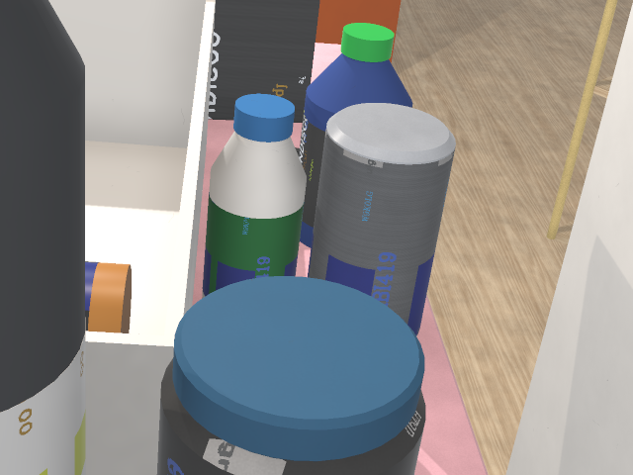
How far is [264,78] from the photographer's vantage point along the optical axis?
2.606 ft

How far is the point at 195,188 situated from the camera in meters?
0.453

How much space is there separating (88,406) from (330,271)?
20.3 centimetres

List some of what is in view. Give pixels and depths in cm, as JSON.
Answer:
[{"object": "jar", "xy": [292, 384], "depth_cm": 29.2}]

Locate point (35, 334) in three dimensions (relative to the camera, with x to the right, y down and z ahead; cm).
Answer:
(-7.1, 2.4, 26.4)

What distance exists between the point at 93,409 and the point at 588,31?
3010mm

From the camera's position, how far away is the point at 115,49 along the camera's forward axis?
0.711 m

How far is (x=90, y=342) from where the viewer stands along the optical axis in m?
0.352

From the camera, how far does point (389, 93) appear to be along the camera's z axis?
24.07 inches

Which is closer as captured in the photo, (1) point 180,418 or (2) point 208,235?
(1) point 180,418

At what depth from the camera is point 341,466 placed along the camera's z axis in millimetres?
290

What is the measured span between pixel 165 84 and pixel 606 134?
51.1 cm

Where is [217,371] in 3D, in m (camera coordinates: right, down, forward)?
(-0.028, 0.037, 0.293)

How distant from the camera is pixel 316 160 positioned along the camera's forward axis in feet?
2.059

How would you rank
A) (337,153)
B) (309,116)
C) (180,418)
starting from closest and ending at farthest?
(180,418)
(337,153)
(309,116)

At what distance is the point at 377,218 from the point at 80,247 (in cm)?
25.9

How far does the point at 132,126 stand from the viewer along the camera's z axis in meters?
0.740

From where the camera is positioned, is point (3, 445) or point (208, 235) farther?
point (208, 235)
